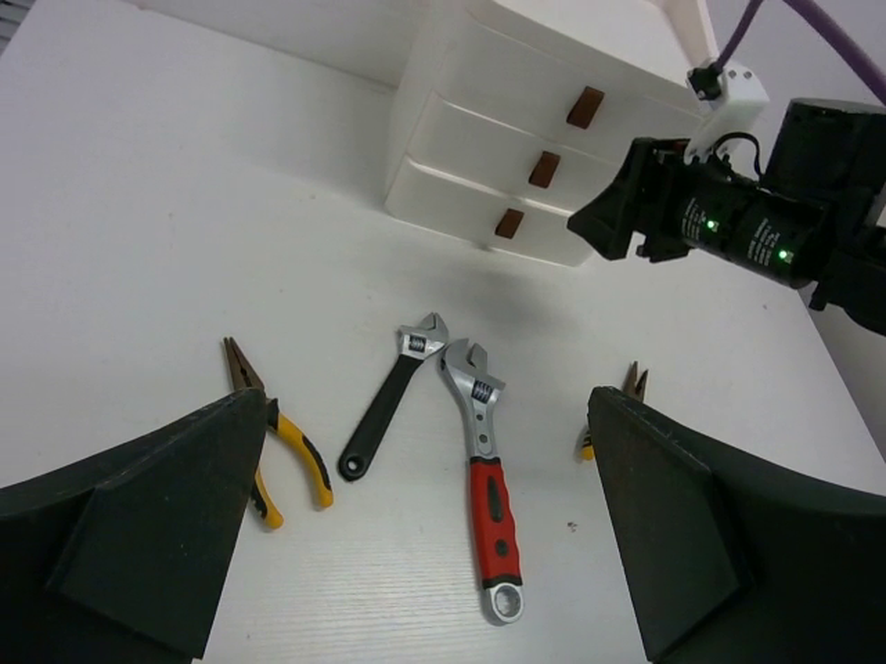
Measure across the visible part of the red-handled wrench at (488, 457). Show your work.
Physical span ~ 24.5 cm
Opposite edges: (466, 339), (518, 617)
Apparent span = sqrt((518 - 466)**2 + (617 - 339)**2) = 283 px
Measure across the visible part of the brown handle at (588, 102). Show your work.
Physical span ~ 3.4 cm
Opposite edges: (576, 125), (595, 90)
Apparent span = sqrt((595 - 576)**2 + (125 - 90)**2) = 40 px
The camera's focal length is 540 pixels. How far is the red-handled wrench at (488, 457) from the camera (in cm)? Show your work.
Distance from the camera = focal length * physical span / apparent span = 540 * 24.5 / 283 = 46.7 cm
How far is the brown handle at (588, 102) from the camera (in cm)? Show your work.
Distance from the camera = focal length * physical span / apparent span = 540 * 3.4 / 40 = 45.9 cm
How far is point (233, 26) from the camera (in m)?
0.646
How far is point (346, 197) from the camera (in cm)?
58.6
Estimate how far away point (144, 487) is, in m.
0.092
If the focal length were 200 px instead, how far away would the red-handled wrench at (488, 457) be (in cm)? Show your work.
Distance from the camera = focal length * physical span / apparent span = 200 * 24.5 / 283 = 17.3 cm
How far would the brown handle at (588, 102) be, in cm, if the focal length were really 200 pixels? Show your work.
Distance from the camera = focal length * physical span / apparent span = 200 * 3.4 / 40 = 17.0 cm
